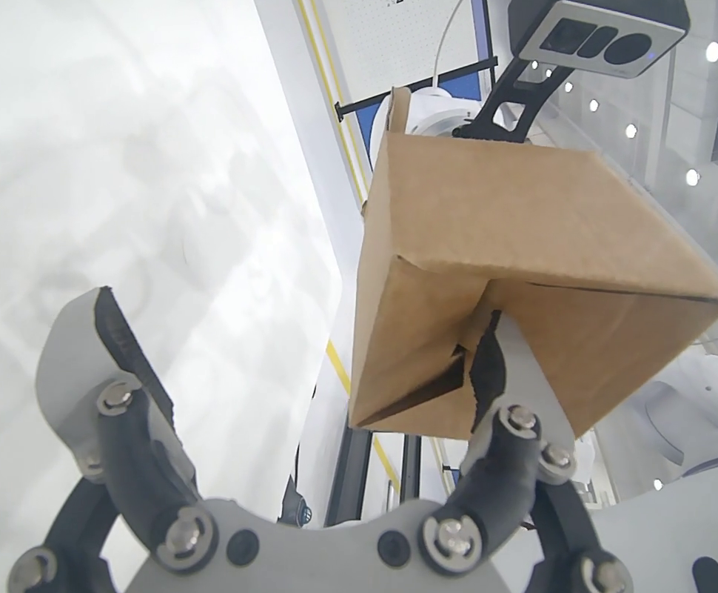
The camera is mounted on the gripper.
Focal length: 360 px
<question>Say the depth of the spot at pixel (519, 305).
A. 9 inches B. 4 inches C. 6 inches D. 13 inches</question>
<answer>B</answer>
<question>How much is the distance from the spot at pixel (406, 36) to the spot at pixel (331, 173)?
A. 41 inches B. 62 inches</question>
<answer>A</answer>
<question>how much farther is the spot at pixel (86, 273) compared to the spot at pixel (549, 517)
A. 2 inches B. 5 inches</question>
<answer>B</answer>
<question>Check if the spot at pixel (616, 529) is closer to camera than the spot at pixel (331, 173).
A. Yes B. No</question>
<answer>A</answer>
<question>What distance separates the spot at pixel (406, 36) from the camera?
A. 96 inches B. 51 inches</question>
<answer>A</answer>
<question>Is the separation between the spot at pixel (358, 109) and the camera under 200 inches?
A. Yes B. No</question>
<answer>A</answer>
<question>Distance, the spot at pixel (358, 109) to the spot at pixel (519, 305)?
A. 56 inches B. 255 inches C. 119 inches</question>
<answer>C</answer>
